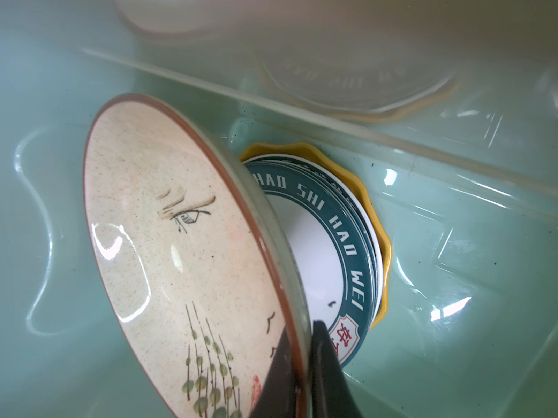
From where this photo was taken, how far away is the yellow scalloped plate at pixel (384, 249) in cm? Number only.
17.1
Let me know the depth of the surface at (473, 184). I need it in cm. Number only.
15.6
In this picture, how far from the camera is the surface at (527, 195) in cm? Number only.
14.2
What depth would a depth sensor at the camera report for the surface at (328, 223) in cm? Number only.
17.7
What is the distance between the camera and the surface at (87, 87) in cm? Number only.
14.4
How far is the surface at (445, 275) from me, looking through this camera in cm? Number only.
17.7
